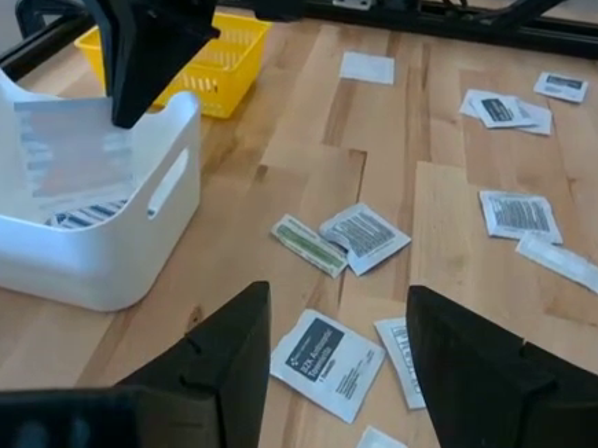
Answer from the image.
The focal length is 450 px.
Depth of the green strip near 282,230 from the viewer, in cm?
I'd say 32.4 centimetres.
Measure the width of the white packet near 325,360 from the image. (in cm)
About 5.6 centimetres across.
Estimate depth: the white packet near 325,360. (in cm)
Maybe 25.4 centimetres.
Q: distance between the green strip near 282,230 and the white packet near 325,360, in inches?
Around 4.1 inches, point to point.
